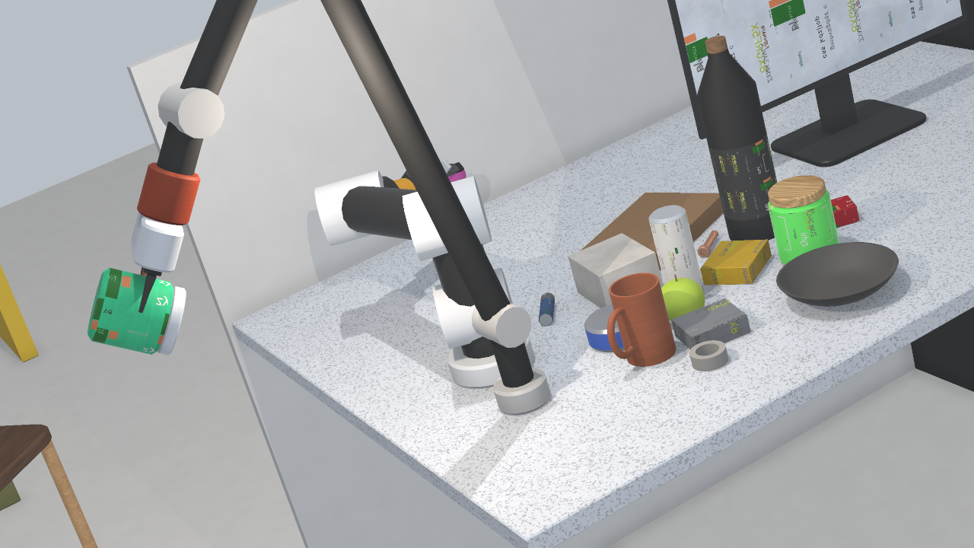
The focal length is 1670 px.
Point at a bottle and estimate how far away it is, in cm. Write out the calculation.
Pixel: (736, 143)
Opposite edges: (714, 36), (759, 239)
Apparent span = sqrt((759 - 714)^2 + (239 - 36)^2) = 208 px
Physical span ≈ 31.4 cm
Depth = focal length * physical span / apparent span = 1670 * 31.4 / 208 = 252.1 cm
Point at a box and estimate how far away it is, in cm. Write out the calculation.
Pixel: (711, 324)
Opposite edges: (678, 338), (743, 313)
Apparent span = sqrt((743 - 678)^2 + (338 - 313)^2) = 70 px
Physical span ≈ 9.5 cm
Depth = focal length * physical span / apparent span = 1670 * 9.5 / 70 = 226.6 cm
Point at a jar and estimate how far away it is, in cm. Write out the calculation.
Pixel: (125, 317)
Opposite edges: (94, 302), (181, 322)
Apparent span = sqrt((181 - 94)^2 + (322 - 302)^2) = 89 px
Physical span ≈ 9.9 cm
Depth = focal length * physical span / apparent span = 1670 * 9.9 / 89 = 185.8 cm
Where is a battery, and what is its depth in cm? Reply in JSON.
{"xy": [546, 309], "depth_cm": 244.1}
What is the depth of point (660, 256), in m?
2.37
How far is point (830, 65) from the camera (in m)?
2.73
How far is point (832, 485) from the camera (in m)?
3.25
